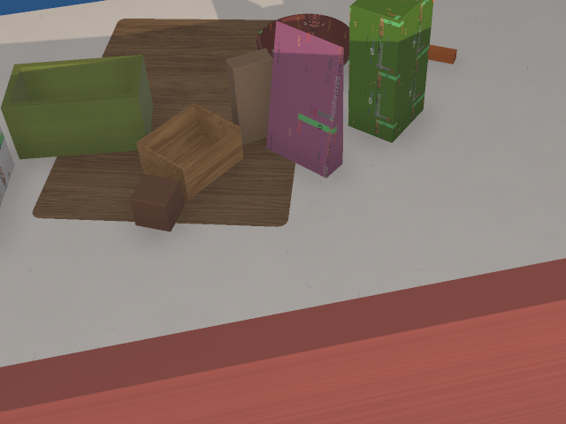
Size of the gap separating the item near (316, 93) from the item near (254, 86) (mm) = 4
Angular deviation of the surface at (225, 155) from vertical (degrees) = 0
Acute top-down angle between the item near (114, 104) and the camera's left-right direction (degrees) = 4
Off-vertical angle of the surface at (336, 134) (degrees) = 1
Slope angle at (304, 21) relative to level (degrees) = 78
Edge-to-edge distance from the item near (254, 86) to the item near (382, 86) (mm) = 80
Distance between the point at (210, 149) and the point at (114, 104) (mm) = 118
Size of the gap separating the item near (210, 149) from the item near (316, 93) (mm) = 29
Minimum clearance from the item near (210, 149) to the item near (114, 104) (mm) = 24
